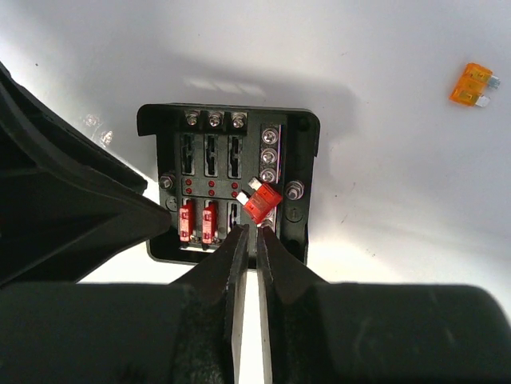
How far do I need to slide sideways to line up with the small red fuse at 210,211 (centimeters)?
2.0 centimeters to the left

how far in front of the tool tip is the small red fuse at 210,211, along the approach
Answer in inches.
around 0.7 inches

